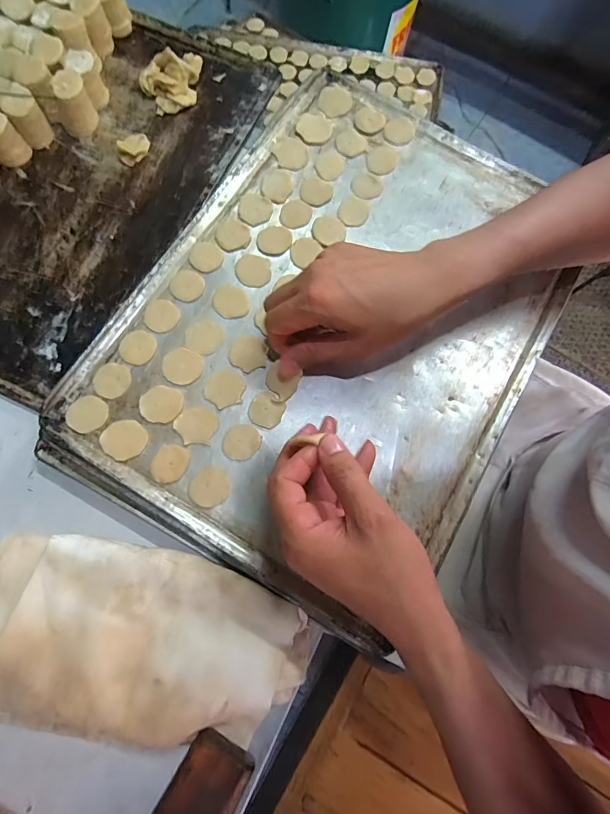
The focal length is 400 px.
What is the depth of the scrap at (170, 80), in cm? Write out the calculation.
Edge pixels: (167, 47), (167, 114)
Physical span ≈ 7.5 cm
Span in the image = 114 - 47 = 67 px
Distance = focal length · physical span / span in the image = 400 · 7.5 / 67 = 44.8 cm
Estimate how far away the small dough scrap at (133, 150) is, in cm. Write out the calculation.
Edge pixels: (119, 156), (150, 142)
Physical span ≈ 3.7 cm
Span in the image = √((150 - 119)² + (156 - 142)²) = 34 px
Distance = focal length · physical span / span in the image = 400 · 3.7 / 34 = 43.5 cm
